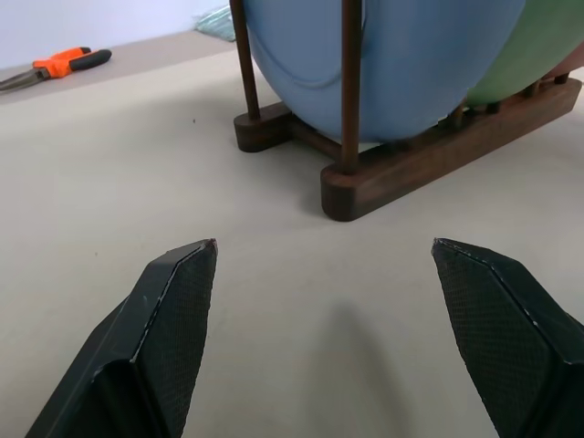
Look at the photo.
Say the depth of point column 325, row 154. Somewhere near 22.3 centimetres.
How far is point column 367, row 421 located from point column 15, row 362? 12.4 centimetres
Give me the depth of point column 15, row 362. Depth: 12.7 centimetres.
